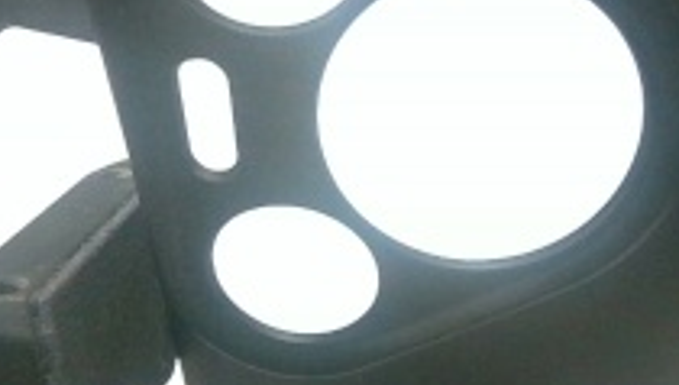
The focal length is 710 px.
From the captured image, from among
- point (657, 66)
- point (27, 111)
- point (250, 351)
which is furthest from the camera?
point (27, 111)

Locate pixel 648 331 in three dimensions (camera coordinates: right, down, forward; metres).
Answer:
(0.036, 0.016, 0.078)

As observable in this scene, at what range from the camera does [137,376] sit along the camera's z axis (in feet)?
0.277

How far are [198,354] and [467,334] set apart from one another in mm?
33

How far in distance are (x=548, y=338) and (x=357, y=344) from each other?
22 mm

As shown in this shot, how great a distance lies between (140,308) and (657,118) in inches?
2.40

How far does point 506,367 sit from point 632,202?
0.99 inches

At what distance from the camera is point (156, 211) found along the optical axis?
0.081 meters

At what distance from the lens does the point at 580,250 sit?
74 millimetres

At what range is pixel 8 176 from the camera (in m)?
0.347

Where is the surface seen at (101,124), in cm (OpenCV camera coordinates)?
(-10.8, -3.1, 34.0)

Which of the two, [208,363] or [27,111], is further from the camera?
[27,111]

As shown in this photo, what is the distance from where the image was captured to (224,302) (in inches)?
3.33

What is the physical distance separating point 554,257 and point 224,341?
0.132 feet

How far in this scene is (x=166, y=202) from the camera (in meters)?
0.080

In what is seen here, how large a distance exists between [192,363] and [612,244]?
0.053 meters

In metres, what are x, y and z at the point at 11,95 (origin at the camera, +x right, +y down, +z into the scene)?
(-0.169, -0.050, 0.389)

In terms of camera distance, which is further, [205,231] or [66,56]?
[66,56]

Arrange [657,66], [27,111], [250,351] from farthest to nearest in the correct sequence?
[27,111], [250,351], [657,66]

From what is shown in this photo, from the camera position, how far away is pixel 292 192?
77 millimetres

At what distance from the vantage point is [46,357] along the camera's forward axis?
7.0cm

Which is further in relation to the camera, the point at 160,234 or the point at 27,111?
the point at 27,111

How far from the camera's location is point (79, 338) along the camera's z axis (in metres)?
0.074
